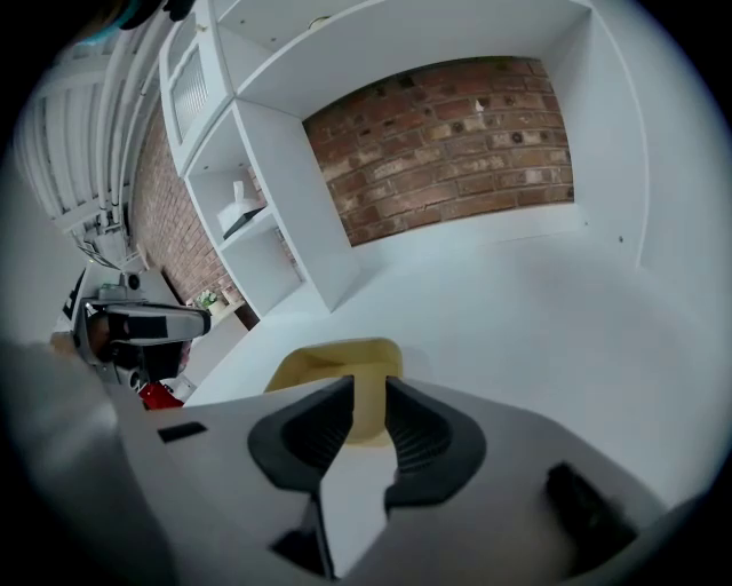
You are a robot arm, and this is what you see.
Quick check: how far is the spot at (x=272, y=272) from the yellow container near (x=332, y=361)? Answer in a sentence. In the real scene, the spot at (x=272, y=272) and the yellow container near (x=332, y=361) are separated by 44.9 cm, point to point.
How far away from the viewer does the yellow container near (x=332, y=361) sit? Answer in a sentence. Along the camera's viewing axis, the yellow container near (x=332, y=361) is 23.7 cm out.
In terms of depth, which comes first from the camera: the spot at (x=283, y=219) or the spot at (x=452, y=150)? Answer in a sentence. Looking at the spot at (x=283, y=219) and the spot at (x=452, y=150), what sits nearer the lens is the spot at (x=283, y=219).
